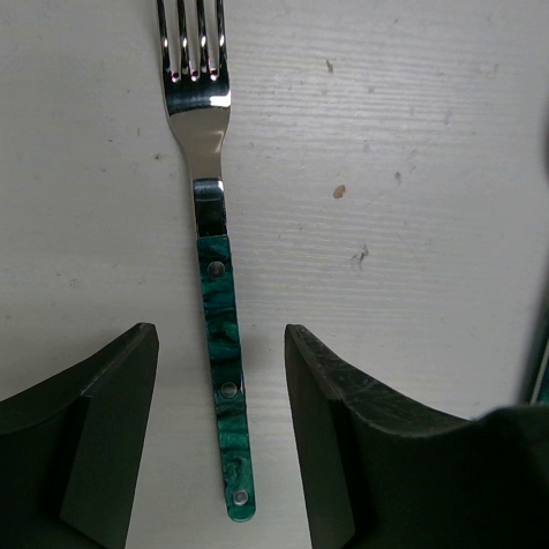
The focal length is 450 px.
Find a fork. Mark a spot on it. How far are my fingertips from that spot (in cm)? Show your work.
Where the fingertips would meet: pixel (217, 332), depth ≈ 14.9 cm
Fork: pixel (197, 89), depth ≈ 16.2 cm
Ahead = object depth - fingertip depth = 16.2 - 14.9 = 1.3 cm
Right of the fingertips ≈ -0.8 cm
Down from the fingertips ≈ -8.6 cm
Distance = sqrt(ahead^2 + right^2 + down^2) = sqrt(1.3^2 + (-0.8)^2 + (-8.6)^2) = 8.7 cm
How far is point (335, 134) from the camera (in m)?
0.172
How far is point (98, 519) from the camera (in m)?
0.089
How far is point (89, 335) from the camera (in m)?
0.171
